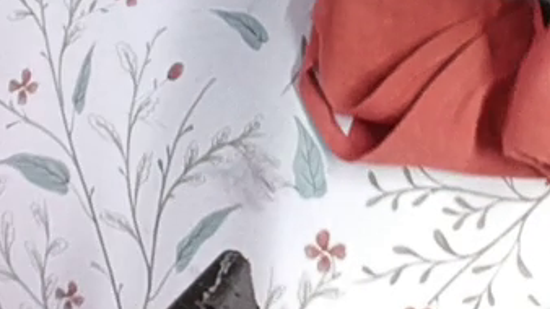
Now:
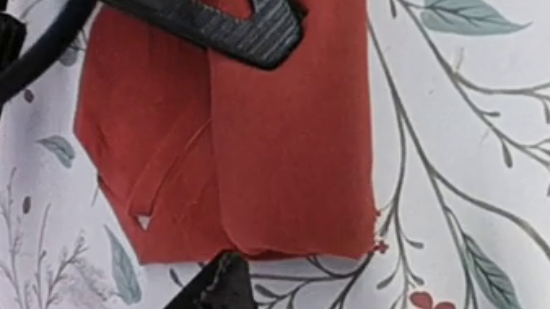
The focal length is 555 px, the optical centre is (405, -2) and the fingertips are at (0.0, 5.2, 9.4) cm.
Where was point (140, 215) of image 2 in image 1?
[348, 116]
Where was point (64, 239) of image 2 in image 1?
[228, 119]
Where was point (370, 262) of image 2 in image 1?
out of view
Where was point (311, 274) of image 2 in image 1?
[506, 194]
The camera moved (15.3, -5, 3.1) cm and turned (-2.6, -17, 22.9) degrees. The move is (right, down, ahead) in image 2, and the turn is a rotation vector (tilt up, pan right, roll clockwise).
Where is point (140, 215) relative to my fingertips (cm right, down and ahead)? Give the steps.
In image 1: (348, 116)
Lens distortion: too large to triangulate
Estimated depth ~ 17.0 cm
Right of the camera ~ -9.3 cm
Down from the camera ~ 7.6 cm
Offset = (right, down, depth) - fingertips = (-9.3, 7.6, 17.0) - (0.0, 5.2, 9.4) = (-9.3, 2.4, 7.6) cm
Would the fingertips close on that exact spot? no
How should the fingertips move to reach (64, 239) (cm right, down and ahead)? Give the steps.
In image 1: (228, 119)
Lens distortion: too large to triangulate
Estimated depth ~ 18.1 cm
Right of the camera ~ -13.8 cm
Down from the camera ~ 9.8 cm
Offset = (right, down, depth) - fingertips = (-13.8, 9.8, 18.1) - (0.0, 5.2, 9.4) = (-13.8, 4.6, 8.7) cm
Would the fingertips close on that exact spot? no
